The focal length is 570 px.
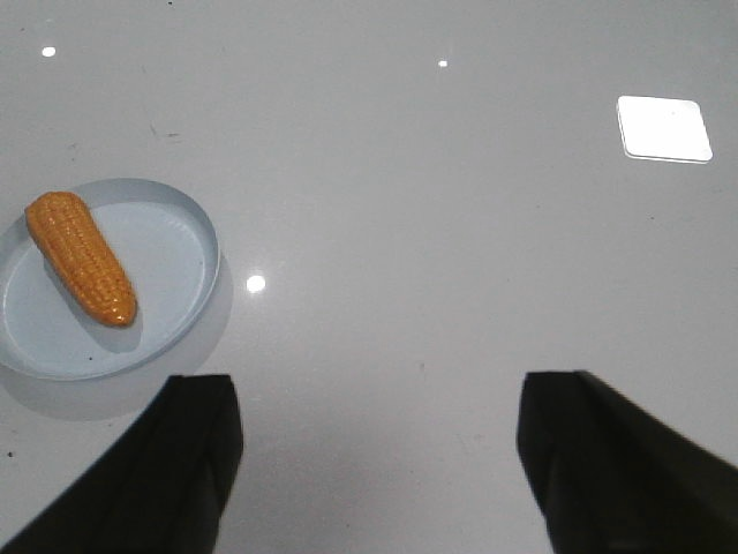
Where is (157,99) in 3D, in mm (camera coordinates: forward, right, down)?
(568, -206, -163)

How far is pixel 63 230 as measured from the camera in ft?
1.418

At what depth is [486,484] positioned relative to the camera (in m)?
0.376

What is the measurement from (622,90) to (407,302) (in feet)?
1.108

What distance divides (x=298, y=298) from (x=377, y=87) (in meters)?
0.256

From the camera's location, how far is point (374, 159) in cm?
52.9

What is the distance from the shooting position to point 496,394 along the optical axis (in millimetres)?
409

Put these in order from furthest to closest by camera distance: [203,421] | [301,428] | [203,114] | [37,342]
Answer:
1. [203,114]
2. [37,342]
3. [301,428]
4. [203,421]

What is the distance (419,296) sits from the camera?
0.451 m

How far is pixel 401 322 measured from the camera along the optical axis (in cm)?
43.8

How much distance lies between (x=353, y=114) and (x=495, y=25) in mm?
212

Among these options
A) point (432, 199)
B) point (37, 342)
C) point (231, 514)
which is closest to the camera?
point (231, 514)

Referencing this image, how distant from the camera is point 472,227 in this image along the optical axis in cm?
48.8

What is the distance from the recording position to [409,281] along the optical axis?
0.458 m

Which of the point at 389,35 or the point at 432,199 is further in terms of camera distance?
the point at 389,35

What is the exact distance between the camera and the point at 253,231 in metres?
0.484

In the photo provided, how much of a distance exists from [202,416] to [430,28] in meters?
0.619

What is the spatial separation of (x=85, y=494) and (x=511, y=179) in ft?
1.586

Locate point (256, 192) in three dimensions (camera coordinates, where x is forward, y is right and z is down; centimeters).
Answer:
(50.7, -9.7, -6.4)

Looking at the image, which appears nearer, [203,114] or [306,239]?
[306,239]

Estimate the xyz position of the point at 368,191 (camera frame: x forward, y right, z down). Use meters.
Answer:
(0.509, 0.003, -0.065)

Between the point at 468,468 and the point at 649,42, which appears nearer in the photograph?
the point at 468,468

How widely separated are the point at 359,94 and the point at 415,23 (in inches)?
5.14
